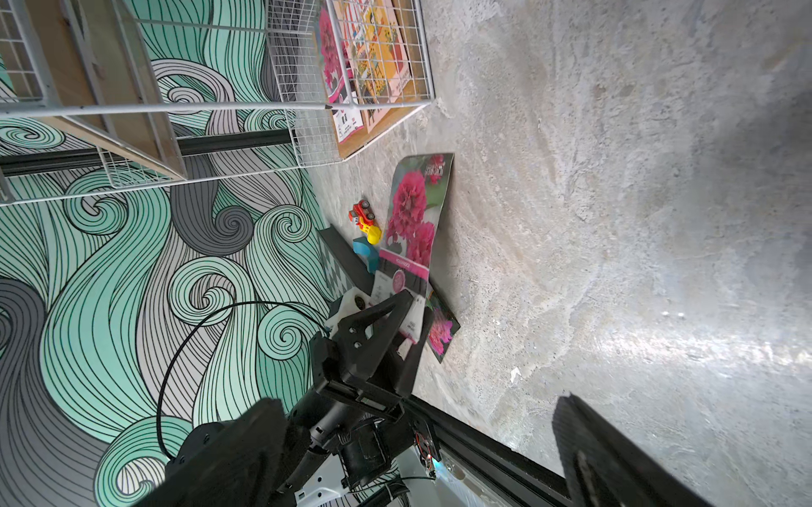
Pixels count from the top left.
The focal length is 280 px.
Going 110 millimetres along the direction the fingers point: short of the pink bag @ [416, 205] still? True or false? true
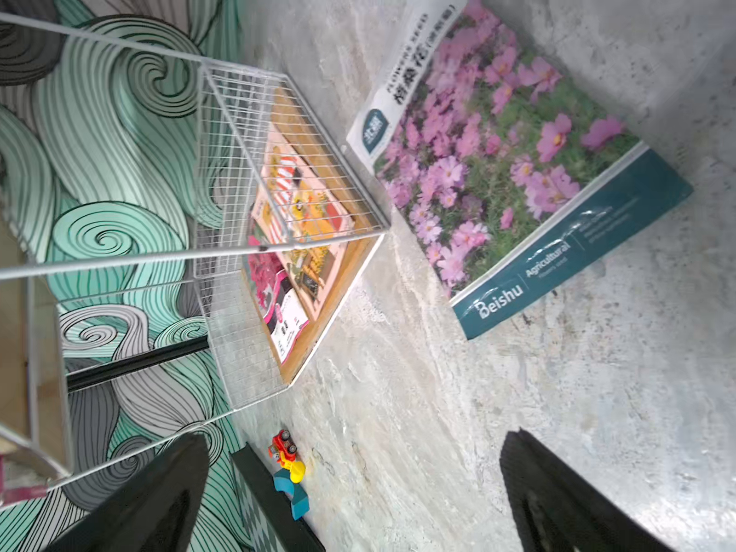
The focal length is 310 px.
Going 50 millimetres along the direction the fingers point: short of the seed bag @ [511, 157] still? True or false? true
